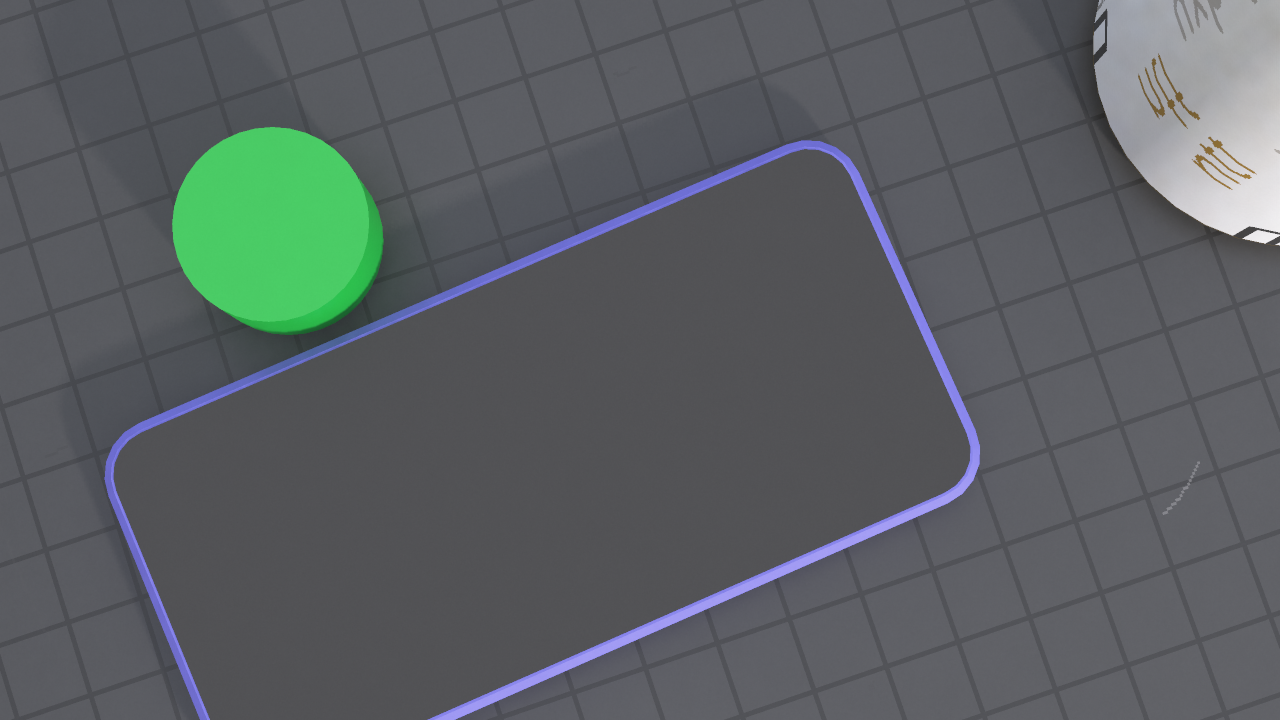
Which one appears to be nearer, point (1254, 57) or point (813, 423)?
point (1254, 57)

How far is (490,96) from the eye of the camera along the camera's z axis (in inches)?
15.77

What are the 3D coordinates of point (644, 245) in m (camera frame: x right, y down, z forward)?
(0.001, -0.021, 0.389)

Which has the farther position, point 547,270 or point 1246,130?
point 547,270

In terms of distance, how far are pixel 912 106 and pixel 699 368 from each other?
6.5cm

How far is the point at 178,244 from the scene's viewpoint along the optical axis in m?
0.376

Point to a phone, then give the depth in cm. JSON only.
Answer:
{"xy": [548, 456], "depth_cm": 38.5}

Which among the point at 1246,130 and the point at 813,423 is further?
the point at 813,423

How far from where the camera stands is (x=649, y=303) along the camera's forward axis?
388mm

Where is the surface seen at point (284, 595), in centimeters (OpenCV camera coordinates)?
(-6.4, 4.3, 38.3)

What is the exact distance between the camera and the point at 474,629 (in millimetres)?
382

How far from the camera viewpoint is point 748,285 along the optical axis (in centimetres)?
38.8

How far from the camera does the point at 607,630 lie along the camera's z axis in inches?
15.05

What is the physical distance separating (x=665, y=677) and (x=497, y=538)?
0.041 m

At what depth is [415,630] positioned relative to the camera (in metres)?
0.382

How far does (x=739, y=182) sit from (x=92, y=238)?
0.400 ft

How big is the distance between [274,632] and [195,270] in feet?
0.219

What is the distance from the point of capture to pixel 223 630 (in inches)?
15.05
